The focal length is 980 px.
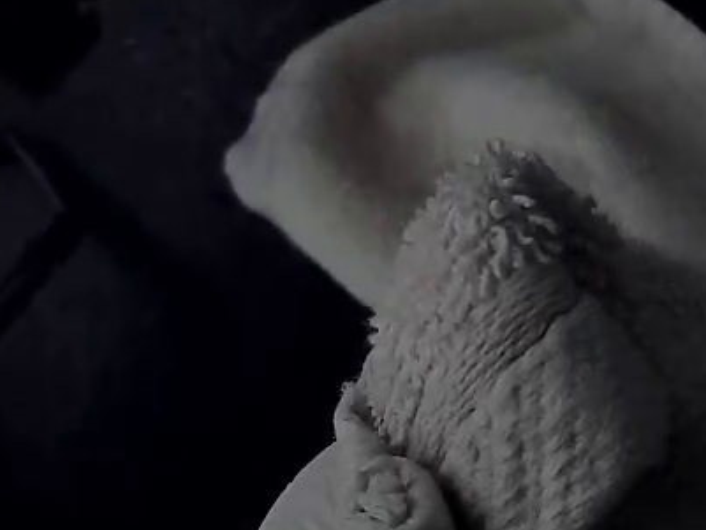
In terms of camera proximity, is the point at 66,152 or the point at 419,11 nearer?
the point at 419,11

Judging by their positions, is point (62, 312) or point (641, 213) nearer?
point (641, 213)

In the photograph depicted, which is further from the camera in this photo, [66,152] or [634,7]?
[66,152]

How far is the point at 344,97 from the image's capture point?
0.921 ft

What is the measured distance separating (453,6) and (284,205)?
7.9 cm

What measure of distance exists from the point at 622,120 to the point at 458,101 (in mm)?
50

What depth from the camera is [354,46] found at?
0.287m

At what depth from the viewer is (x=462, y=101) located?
0.875ft

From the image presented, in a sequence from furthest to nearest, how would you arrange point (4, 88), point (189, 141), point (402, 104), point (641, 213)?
point (4, 88), point (189, 141), point (402, 104), point (641, 213)

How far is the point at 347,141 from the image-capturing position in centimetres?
27.6

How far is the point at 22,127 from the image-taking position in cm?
46.6

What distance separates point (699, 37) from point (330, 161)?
0.109 metres

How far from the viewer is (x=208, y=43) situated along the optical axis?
0.382m

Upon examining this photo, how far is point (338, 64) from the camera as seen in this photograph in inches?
11.19

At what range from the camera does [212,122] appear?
365 millimetres

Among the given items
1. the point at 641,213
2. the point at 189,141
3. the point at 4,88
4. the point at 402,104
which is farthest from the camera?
the point at 4,88

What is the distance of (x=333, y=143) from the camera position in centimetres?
27.6

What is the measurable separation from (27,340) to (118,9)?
16.0 cm

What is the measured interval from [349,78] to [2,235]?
0.239 meters

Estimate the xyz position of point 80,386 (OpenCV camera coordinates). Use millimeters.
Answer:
(-110, 48, 373)

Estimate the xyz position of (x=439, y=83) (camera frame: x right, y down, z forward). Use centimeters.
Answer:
(2.4, -5.2, 27.5)

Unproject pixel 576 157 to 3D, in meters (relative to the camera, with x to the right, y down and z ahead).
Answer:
(0.055, -0.027, 0.236)

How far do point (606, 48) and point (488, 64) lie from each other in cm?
3.4
